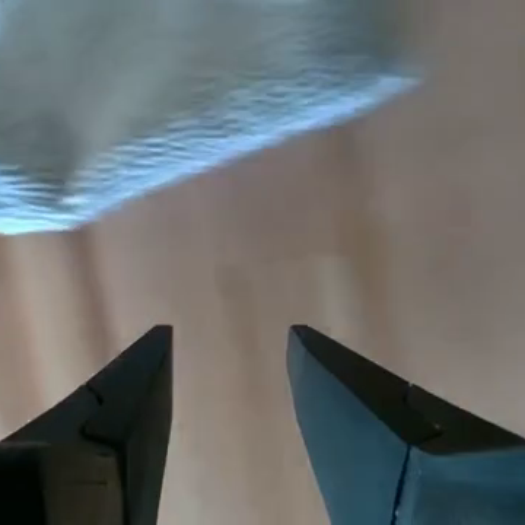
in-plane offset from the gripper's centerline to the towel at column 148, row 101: 25 mm to the left and 54 mm up
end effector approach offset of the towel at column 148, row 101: 65 mm
